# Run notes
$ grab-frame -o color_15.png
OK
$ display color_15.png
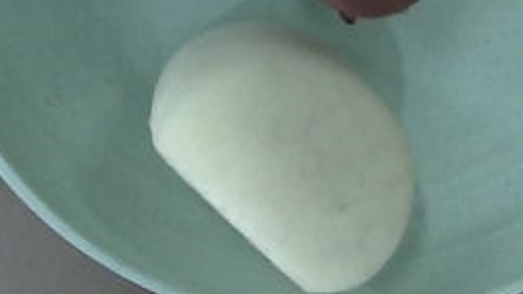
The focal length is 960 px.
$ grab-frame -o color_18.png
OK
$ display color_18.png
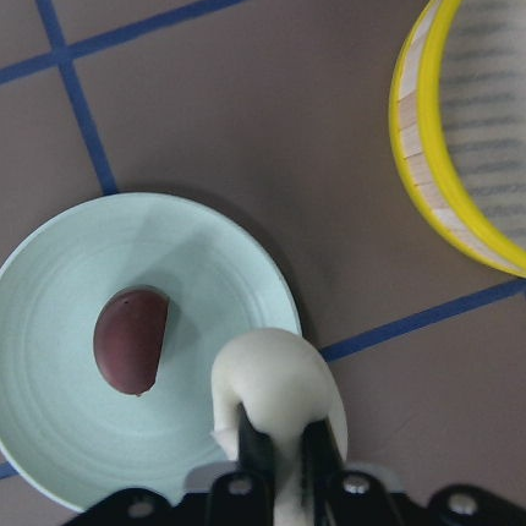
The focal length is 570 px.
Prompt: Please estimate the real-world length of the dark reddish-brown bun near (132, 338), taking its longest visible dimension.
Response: 6.1 cm

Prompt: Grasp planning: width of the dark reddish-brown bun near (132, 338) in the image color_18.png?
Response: 4.1 cm

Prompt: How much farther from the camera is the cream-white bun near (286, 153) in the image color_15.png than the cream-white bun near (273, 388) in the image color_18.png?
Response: 4.9 cm

